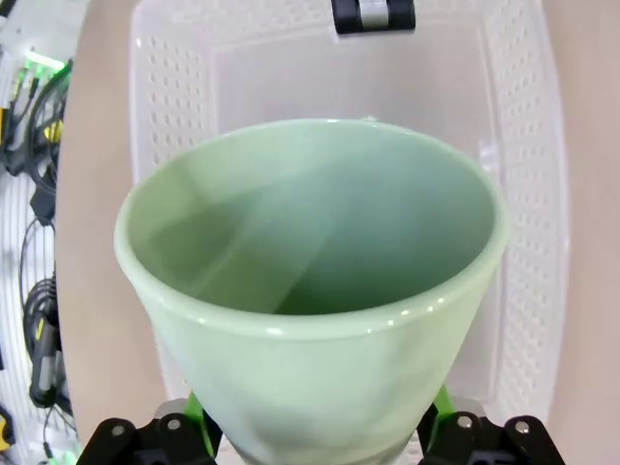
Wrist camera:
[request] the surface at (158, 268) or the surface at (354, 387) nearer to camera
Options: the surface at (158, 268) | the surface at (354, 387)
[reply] the surface at (354, 387)
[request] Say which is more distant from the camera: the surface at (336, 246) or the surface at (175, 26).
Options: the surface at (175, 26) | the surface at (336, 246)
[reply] the surface at (175, 26)
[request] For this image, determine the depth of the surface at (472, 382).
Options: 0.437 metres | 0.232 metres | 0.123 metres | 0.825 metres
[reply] 0.232 metres
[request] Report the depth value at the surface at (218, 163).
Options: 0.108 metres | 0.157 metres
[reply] 0.108 metres
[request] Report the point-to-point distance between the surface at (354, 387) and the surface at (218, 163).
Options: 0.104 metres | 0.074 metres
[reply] 0.074 metres
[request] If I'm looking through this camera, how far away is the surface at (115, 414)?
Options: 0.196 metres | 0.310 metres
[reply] 0.310 metres
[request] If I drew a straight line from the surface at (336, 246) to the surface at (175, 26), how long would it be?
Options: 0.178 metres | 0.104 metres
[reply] 0.178 metres
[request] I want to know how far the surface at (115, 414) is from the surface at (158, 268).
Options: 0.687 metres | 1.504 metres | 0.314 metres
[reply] 0.314 metres
